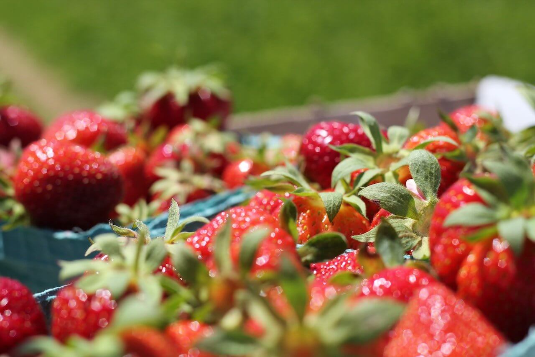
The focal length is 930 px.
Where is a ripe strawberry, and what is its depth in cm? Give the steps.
Location: (237, 232)
Edge pixels: (189, 237), (294, 243)
Apparent size = √((294 − 189)² + (243 − 237)²) = 105 px
Physical size ≈ 3.5 cm
Depth = focal length × physical size ÷ apparent size = 930 × 3.5 ÷ 105 = 31.0 cm
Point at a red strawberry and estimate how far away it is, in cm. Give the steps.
Location: (442, 328)
Edge pixels: (398, 324), (500, 333)
Apparent size = √((500 − 398)² + (333 − 324)²) = 102 px
Physical size ≈ 2.9 cm
Depth = focal length × physical size ÷ apparent size = 930 × 2.9 ÷ 102 = 26.4 cm
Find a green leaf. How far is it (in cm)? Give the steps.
Location: (367, 320)
Edge pixels: (332, 335), (403, 304)
Apparent size = √((403 − 332)² + (335 − 304)²) = 77 px
Physical size ≈ 2.0 cm
Depth = focal length × physical size ÷ apparent size = 930 × 2.0 ÷ 77 = 24.2 cm
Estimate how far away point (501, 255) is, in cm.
26.8
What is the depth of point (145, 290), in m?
0.270
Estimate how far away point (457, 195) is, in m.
0.283
